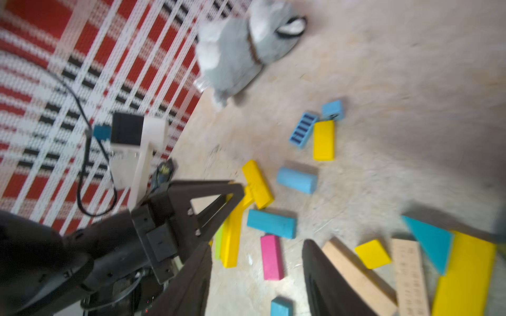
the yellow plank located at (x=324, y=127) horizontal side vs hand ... right
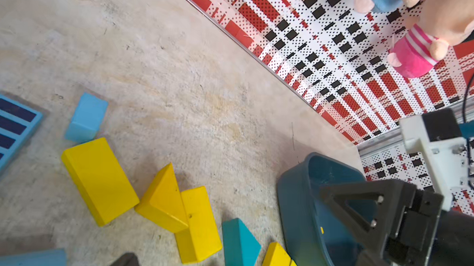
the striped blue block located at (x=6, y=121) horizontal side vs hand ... left
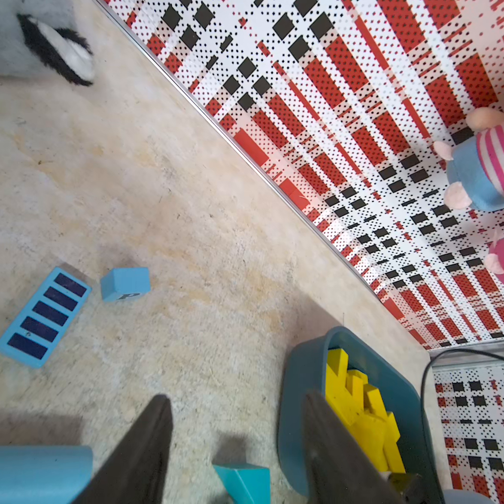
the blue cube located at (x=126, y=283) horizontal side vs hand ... left
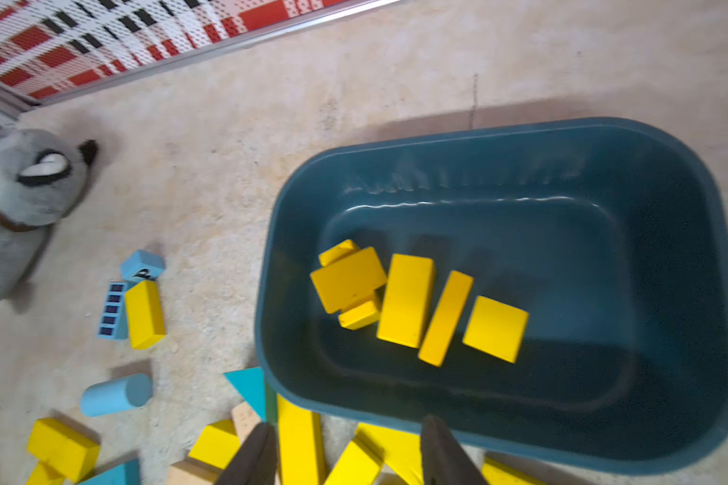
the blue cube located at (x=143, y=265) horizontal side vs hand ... left
